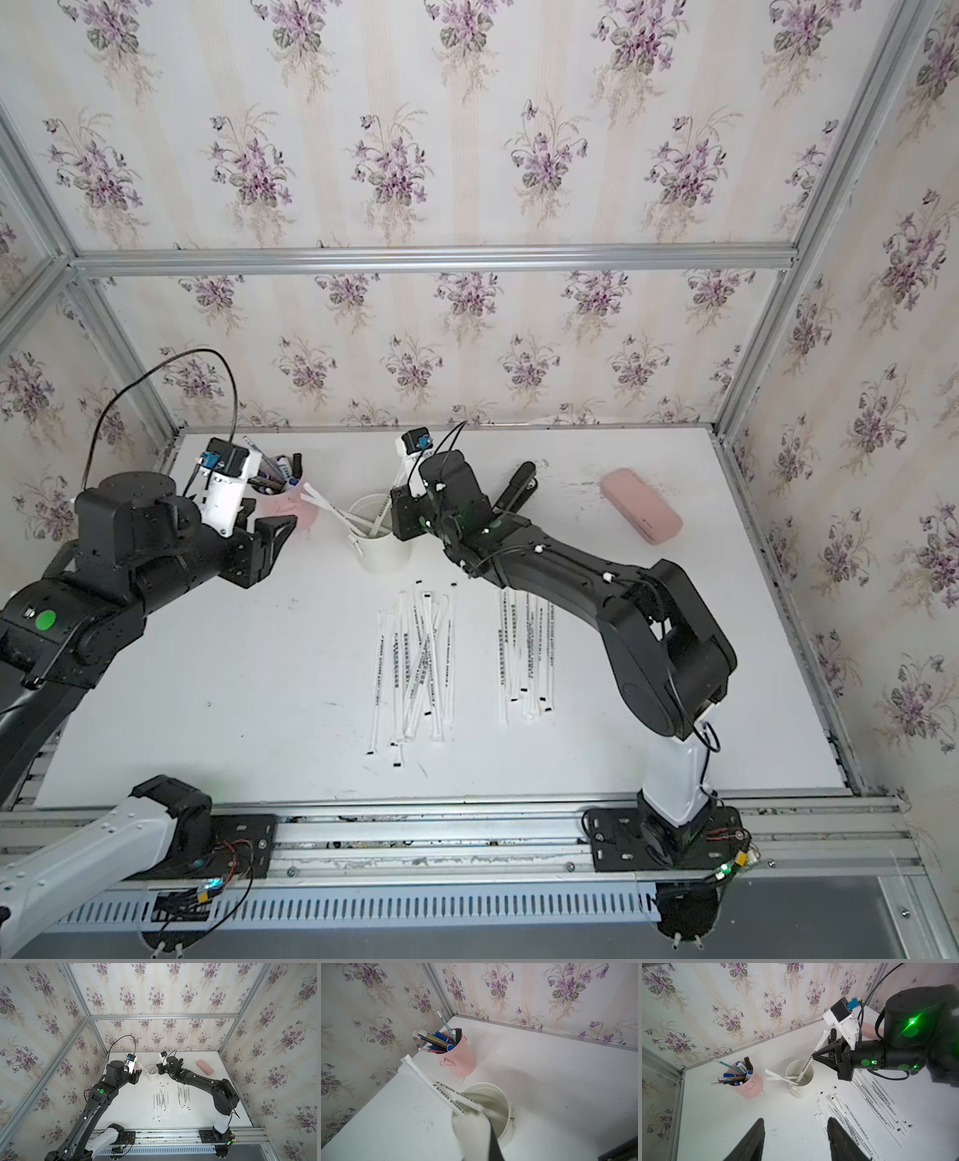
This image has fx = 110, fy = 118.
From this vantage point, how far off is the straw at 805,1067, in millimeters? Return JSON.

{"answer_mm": 364}

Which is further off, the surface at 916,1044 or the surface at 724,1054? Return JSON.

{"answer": "surface at 724,1054"}

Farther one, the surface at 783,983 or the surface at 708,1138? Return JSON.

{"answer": "surface at 783,983"}

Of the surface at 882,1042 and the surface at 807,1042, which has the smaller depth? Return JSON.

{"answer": "surface at 882,1042"}

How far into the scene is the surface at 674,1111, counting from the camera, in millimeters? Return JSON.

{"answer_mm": 458}

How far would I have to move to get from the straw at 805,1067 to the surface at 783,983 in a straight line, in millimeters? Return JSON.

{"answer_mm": 383}

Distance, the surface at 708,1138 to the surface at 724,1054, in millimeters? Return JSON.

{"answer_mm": 363}

